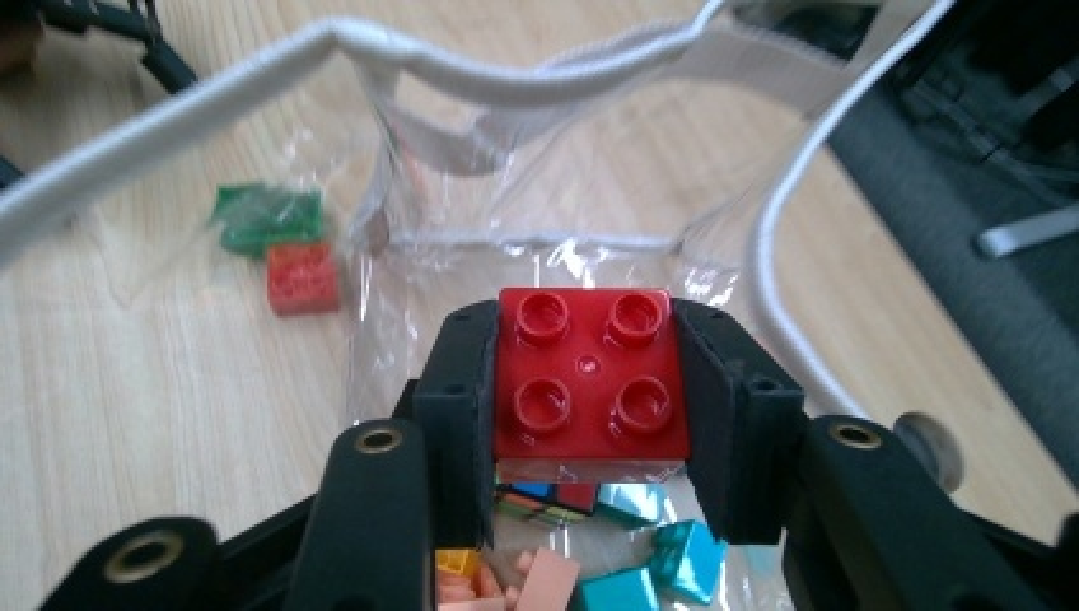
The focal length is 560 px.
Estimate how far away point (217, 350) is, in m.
0.271
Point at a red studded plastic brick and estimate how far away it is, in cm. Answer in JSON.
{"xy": [301, 268], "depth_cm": 27.8}
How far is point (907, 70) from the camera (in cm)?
140.1
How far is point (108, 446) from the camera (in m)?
0.244
